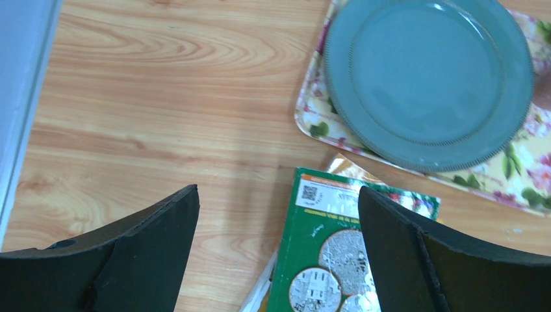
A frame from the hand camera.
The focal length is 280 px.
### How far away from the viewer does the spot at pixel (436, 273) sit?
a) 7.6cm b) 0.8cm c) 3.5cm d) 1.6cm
a)

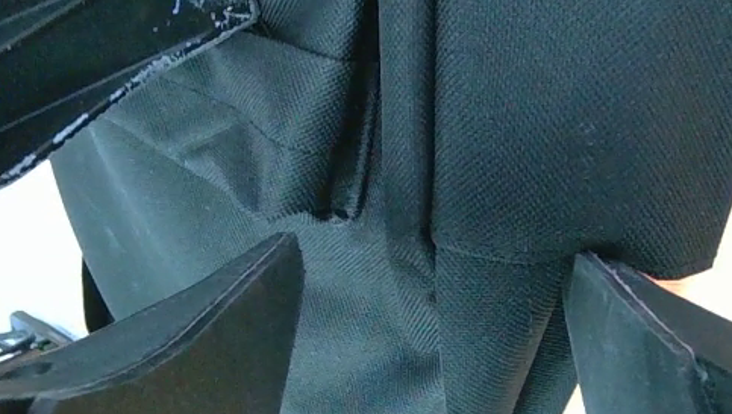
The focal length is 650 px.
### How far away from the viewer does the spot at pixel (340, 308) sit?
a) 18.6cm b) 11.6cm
a)

